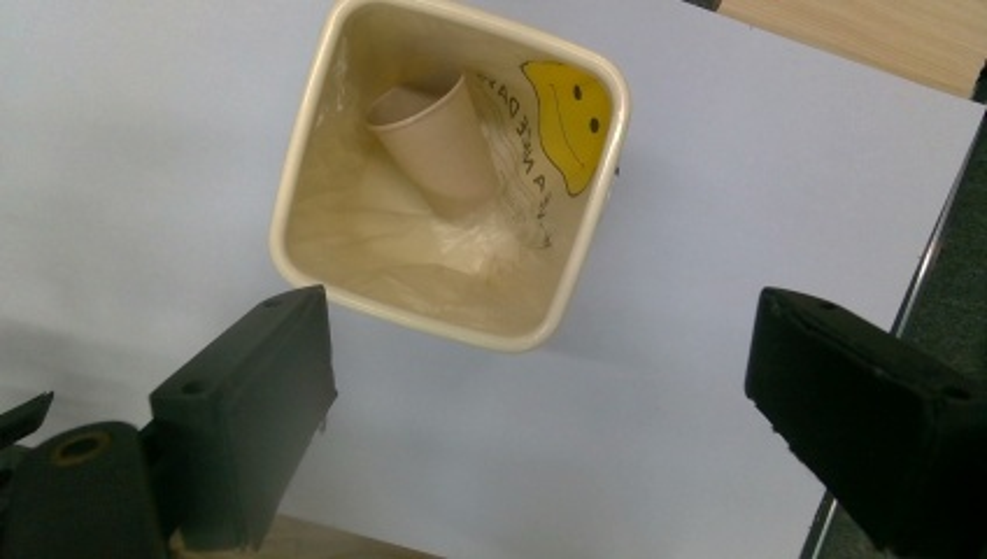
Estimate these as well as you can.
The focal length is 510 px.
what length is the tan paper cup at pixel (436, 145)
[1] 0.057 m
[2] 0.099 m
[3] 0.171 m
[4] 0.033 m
2
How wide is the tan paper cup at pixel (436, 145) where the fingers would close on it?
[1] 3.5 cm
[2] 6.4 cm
2
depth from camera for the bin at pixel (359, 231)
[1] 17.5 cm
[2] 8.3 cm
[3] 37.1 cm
3
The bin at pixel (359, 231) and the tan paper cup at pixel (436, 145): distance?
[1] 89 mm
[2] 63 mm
1
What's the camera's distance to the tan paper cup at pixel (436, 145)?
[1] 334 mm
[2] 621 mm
1
